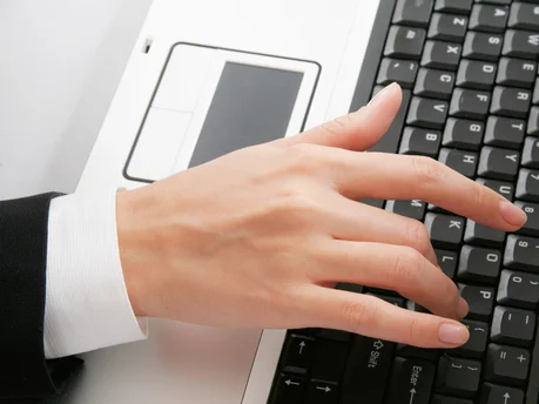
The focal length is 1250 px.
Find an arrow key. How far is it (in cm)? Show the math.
Pixel: (297, 355)
Edge pixels: (292, 372), (302, 337)
Size in pixels = sqrt((302 - 292)^2 + (372 - 337)^2) = 36 px
Real size: about 1.7 cm
Depth = focal length * real size / size in pixels = 1250 * 1.7 / 36 = 59.0 cm
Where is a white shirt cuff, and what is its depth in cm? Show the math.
Pixel: (86, 278)
Edge pixels: (80, 196), (89, 350)
Size in pixels = sqrt((89 - 80)^2 + (350 - 196)^2) = 154 px
Real size: about 7.3 cm
Depth = focal length * real size / size in pixels = 1250 * 7.3 / 154 = 59.3 cm
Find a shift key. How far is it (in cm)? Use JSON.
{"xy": [364, 382], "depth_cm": 59.2}
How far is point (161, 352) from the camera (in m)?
0.608
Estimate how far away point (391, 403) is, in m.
0.587
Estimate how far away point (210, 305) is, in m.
0.594
